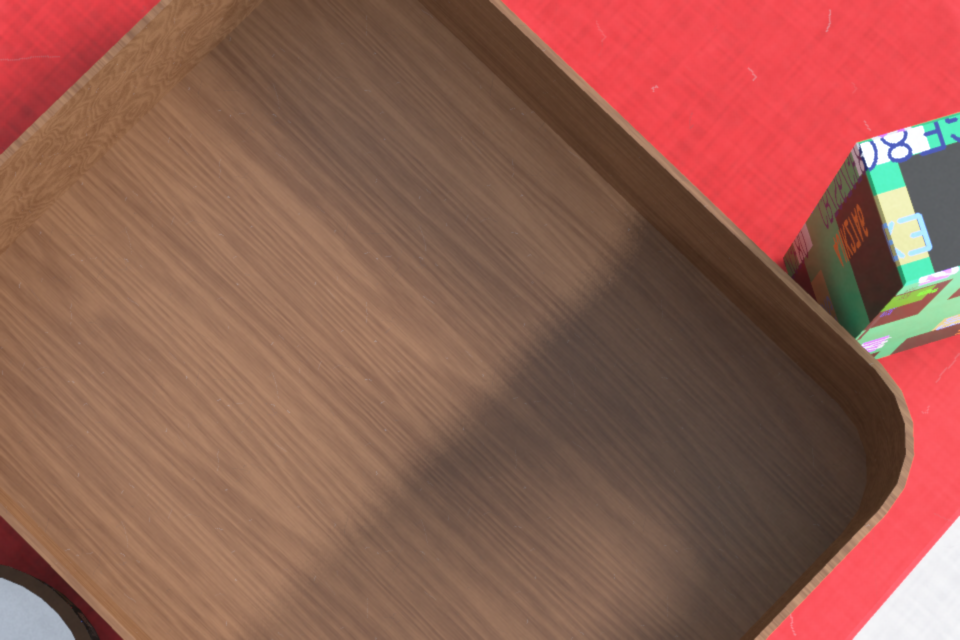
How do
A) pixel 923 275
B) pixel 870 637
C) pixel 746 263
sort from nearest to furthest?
1. pixel 923 275
2. pixel 746 263
3. pixel 870 637

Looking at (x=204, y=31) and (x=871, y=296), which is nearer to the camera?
(x=871, y=296)

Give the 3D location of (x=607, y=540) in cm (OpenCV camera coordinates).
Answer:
(4.0, 6.9, 89.1)

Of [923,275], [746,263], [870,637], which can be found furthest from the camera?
[870,637]

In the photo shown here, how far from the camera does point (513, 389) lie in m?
0.898

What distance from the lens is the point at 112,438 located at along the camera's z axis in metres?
0.894

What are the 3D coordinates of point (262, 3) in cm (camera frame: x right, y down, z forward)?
(-7.0, -10.2, 91.7)

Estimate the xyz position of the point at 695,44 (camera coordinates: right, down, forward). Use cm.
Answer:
(7.0, -8.9, 91.9)

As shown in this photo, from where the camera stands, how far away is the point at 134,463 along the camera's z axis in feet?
2.930

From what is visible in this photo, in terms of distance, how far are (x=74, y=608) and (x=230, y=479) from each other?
0.212ft

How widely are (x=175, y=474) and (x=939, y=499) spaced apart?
9.46 inches

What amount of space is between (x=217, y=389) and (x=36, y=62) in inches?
4.81

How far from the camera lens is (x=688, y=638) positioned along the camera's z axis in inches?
34.89

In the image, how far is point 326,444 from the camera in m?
0.895

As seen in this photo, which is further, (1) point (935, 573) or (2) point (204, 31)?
(1) point (935, 573)

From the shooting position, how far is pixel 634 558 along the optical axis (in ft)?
2.920

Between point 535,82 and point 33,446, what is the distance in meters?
0.194

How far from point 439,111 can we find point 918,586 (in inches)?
27.21

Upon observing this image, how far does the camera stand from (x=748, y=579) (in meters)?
0.889

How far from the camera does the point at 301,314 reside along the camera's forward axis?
0.901 meters

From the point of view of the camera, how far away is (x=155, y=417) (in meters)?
0.895

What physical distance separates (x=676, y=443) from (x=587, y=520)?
0.037 metres
